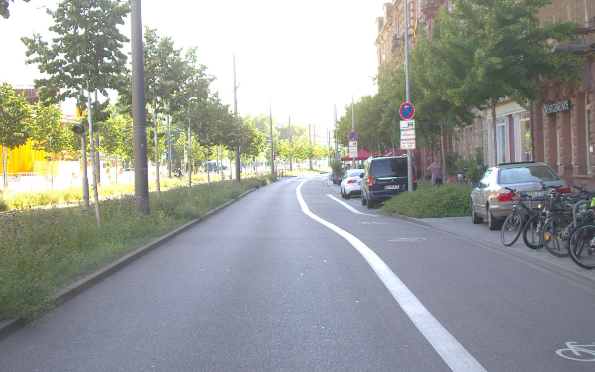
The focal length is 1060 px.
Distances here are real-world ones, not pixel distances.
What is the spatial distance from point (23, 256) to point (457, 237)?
40.9 ft

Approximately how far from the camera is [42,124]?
61.9m

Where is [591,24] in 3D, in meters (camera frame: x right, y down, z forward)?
(10.68, -5.66, 38.37)

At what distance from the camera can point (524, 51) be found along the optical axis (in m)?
31.3

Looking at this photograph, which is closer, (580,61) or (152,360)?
(152,360)

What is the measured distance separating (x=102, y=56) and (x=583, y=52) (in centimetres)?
2003

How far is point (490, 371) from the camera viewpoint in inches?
319

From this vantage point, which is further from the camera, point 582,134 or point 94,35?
point 582,134

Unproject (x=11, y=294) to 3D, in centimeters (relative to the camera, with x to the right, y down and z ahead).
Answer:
(-254, 100, 950)

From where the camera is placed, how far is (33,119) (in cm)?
5166

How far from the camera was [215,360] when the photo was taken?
8.74 m

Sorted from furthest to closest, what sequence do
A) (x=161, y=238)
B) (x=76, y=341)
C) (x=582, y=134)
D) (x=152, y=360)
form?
(x=582, y=134), (x=161, y=238), (x=76, y=341), (x=152, y=360)

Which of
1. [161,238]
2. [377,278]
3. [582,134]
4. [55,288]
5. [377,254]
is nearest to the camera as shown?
[55,288]

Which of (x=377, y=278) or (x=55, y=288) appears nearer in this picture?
(x=55, y=288)

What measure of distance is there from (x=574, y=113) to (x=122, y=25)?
2393cm

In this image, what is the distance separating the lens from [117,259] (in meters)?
16.1

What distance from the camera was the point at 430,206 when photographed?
1229 inches

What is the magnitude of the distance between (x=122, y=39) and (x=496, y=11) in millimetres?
13972

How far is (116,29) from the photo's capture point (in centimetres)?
2146

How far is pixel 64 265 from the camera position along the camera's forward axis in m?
14.6

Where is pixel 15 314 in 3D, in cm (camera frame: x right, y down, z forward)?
(-265, 124, 1004)

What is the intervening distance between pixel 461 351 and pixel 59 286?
16.0 feet

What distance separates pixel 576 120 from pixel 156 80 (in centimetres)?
1773
